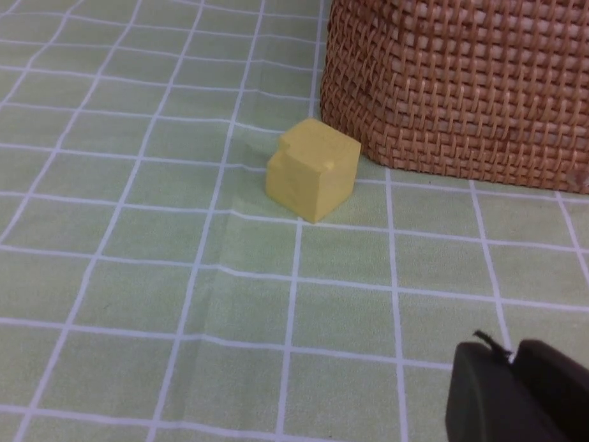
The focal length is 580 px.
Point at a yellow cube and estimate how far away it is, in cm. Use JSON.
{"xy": [314, 169], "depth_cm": 27.9}
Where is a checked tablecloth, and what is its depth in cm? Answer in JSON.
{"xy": [57, 287], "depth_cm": 26.3}
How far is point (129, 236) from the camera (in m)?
0.288
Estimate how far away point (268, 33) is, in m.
0.453
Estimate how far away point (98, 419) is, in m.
0.220
